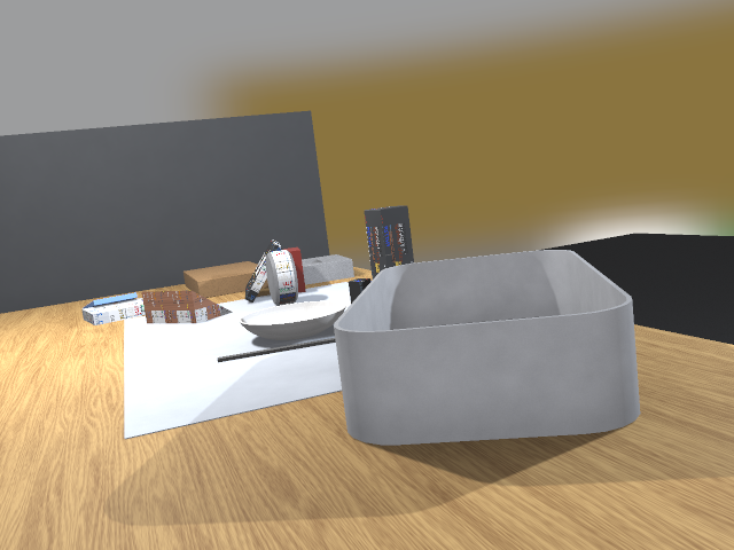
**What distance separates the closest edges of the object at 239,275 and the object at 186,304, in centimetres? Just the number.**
14.0

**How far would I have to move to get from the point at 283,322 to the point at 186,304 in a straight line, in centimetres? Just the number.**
20.1

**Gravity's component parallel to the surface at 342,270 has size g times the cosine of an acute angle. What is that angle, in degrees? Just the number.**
0

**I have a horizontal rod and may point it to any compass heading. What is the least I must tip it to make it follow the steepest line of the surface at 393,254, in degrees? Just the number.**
90

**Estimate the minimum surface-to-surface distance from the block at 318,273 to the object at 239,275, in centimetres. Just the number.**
3.8

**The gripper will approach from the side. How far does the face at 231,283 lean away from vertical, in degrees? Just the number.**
1

